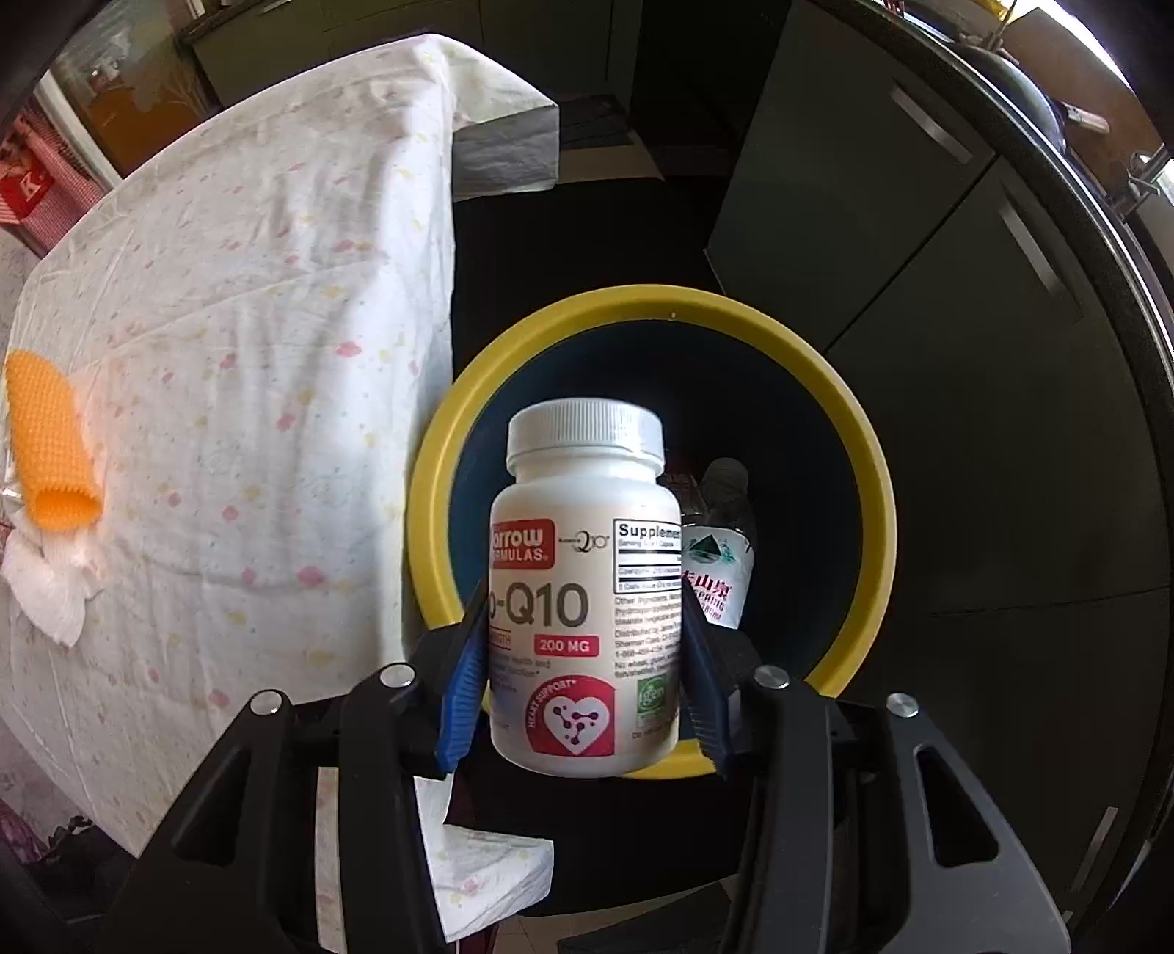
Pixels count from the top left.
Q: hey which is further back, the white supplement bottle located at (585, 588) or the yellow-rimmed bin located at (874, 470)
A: yellow-rimmed bin
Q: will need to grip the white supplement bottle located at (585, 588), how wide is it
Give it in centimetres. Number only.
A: 4.2
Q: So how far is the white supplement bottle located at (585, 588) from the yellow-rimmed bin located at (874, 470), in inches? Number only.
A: 7.1
